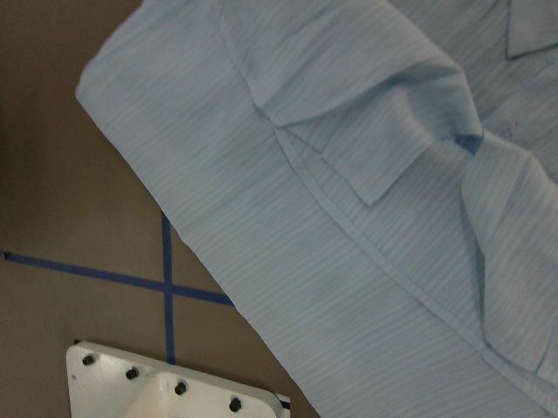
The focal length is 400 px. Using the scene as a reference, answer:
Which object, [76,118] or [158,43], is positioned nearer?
[158,43]

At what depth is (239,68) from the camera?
1.080ft

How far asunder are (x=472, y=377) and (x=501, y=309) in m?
0.056

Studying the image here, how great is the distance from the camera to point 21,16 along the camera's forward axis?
0.413 metres

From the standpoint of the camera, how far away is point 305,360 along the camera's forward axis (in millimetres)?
341

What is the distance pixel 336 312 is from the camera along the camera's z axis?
1.073 feet

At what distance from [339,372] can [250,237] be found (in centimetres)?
13.3

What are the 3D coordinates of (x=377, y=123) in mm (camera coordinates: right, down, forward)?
(71, -62, 295)

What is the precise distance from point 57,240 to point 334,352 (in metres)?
0.320

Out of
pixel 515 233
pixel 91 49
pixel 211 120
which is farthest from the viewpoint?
pixel 91 49

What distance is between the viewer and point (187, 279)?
1.252 feet

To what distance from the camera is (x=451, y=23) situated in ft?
0.879

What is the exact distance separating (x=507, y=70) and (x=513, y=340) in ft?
0.597

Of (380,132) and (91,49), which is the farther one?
(91,49)

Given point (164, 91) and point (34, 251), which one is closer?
point (164, 91)

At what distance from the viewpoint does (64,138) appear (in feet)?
1.363

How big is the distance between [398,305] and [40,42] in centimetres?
42.5

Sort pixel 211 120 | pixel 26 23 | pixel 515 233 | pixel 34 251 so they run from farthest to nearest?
pixel 34 251 > pixel 26 23 > pixel 211 120 > pixel 515 233

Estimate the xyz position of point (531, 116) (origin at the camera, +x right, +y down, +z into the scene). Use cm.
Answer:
(16.1, -5.9, 25.8)

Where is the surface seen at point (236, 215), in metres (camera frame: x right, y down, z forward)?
(-0.037, 0.007, 0.348)

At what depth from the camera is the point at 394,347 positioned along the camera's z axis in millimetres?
312

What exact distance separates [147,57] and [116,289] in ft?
0.767

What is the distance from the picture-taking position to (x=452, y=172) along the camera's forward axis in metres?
0.280
